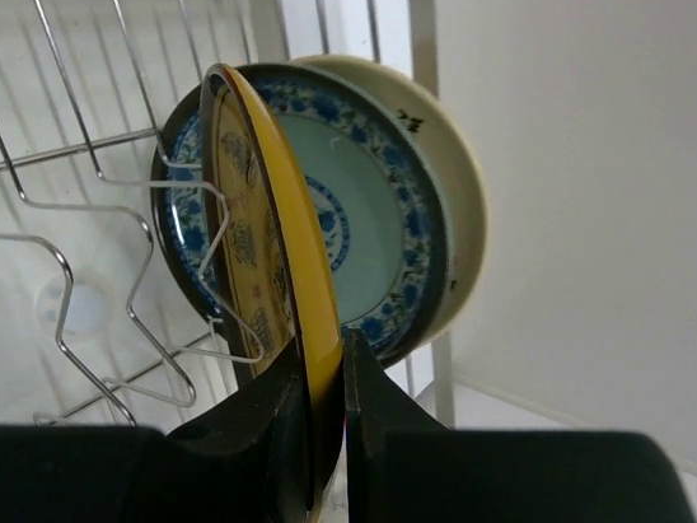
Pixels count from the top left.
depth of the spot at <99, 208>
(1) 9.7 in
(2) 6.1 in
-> 1
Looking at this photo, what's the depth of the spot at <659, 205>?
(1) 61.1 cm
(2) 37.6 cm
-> 2
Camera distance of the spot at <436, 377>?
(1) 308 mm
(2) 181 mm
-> 1
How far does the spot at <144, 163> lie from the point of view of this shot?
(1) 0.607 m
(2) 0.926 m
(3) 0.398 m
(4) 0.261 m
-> 4
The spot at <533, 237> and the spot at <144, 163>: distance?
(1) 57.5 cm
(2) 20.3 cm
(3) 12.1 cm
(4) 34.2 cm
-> 4
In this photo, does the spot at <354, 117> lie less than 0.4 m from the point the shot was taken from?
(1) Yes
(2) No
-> 1
